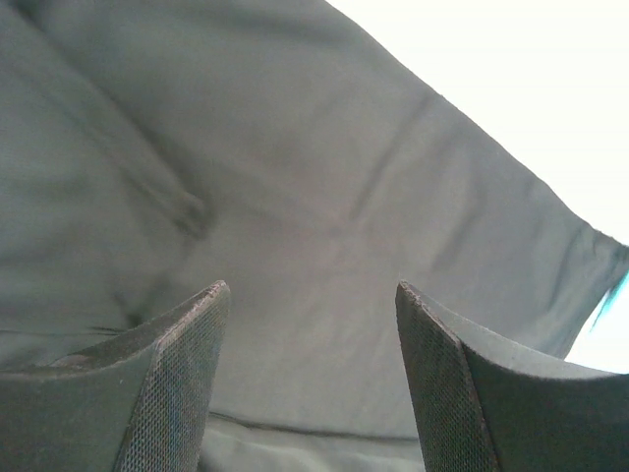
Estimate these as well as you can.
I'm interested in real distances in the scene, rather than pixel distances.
**Question:** What's the length of the vector from the spot at [82, 242] to the spot at [175, 253]? Roughly is fine.
**Answer:** Straight line: 4 cm.

**Question:** Quick one: depth of the spot at [175, 253]? Roughly is fine.
**Answer:** 20 cm, roughly.

**Question:** From the camera's point of view, is the spot at [482, 307] more than 50 cm away?
**Answer:** no

**Question:** Could you estimate how much farther the spot at [350, 234] is from the camera than the spot at [454, 364]? Roughly is fine.
**Answer:** The spot at [350, 234] is farther by 14 cm.

